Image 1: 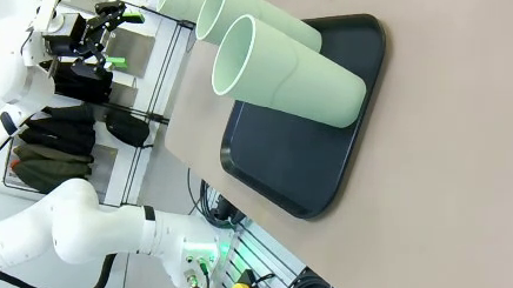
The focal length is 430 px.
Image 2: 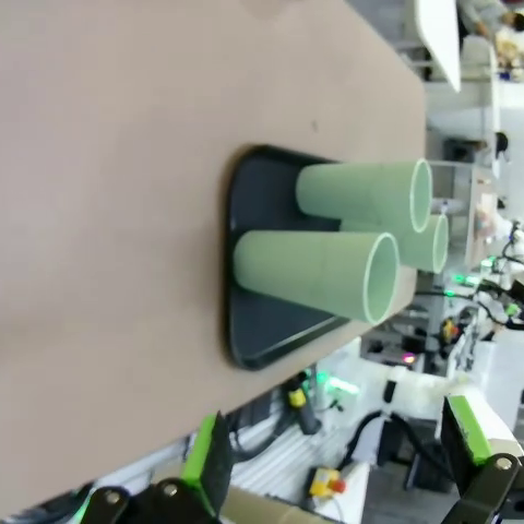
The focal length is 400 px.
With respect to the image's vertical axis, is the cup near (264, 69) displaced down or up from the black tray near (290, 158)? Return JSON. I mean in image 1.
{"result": "up"}
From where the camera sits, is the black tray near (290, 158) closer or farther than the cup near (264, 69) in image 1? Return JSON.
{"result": "farther"}
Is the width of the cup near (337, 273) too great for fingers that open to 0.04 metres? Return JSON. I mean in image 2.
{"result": true}
